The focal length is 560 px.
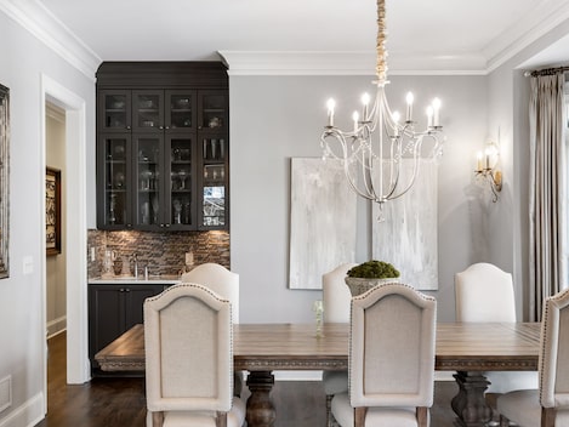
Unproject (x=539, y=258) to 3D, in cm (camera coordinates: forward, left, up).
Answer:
(446, -204, -36)

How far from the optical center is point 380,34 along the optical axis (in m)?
3.34

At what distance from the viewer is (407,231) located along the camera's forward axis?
508 centimetres

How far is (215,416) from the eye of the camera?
2679mm

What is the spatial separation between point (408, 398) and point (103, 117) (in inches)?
160

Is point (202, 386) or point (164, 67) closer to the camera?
point (202, 386)

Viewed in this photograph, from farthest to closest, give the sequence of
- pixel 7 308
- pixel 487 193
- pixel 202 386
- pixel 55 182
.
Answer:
1. pixel 55 182
2. pixel 487 193
3. pixel 7 308
4. pixel 202 386

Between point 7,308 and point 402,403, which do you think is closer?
point 402,403

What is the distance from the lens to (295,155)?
515 cm

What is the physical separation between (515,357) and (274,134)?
3068mm

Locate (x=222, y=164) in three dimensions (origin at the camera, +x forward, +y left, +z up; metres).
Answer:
(5.43, 0.60, 0.47)

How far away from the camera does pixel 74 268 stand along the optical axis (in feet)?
16.4

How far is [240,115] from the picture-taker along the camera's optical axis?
516 centimetres

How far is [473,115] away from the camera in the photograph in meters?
5.18

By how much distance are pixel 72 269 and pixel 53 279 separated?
2.58 metres

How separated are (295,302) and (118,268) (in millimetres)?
1857

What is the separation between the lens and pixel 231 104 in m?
5.16

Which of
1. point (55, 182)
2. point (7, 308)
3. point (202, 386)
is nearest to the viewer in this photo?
point (202, 386)

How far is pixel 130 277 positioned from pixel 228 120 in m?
1.83

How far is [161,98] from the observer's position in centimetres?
545

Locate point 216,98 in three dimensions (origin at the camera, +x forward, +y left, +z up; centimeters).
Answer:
(548, 66, 111)

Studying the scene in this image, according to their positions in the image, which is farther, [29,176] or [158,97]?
[158,97]

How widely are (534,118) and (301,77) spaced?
6.65ft
